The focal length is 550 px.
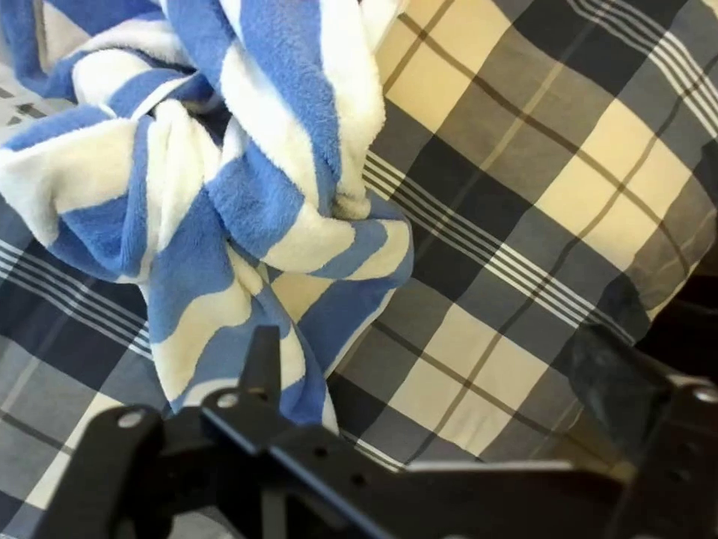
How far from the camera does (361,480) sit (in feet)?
0.275

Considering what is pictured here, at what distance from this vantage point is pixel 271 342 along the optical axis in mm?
141

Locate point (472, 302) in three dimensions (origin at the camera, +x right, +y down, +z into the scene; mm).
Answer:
(143, 42, 704)

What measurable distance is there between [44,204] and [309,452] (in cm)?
35.5

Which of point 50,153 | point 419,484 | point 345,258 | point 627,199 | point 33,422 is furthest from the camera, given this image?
point 627,199

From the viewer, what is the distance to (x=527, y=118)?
26.43 inches

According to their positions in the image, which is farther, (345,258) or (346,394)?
(346,394)

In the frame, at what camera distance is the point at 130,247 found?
1.245ft

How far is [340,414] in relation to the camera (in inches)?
27.59

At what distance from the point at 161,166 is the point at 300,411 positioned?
0.375 meters

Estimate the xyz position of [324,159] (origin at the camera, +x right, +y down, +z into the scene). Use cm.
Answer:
(-2.6, -8.1, 40.3)

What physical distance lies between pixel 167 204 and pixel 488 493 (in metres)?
0.336

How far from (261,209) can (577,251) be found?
0.466 m

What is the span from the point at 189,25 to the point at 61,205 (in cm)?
17.7

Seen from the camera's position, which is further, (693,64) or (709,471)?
(693,64)

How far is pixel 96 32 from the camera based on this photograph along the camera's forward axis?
560 millimetres

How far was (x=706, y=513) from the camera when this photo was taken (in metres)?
0.079

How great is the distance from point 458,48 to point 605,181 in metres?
0.242

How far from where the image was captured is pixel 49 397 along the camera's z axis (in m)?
0.623

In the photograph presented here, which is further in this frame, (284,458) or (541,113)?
(541,113)

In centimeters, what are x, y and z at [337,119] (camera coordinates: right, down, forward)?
(-1.6, -10.8, 39.6)

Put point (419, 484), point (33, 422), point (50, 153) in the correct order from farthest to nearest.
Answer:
1. point (33, 422)
2. point (50, 153)
3. point (419, 484)

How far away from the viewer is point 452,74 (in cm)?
64.4
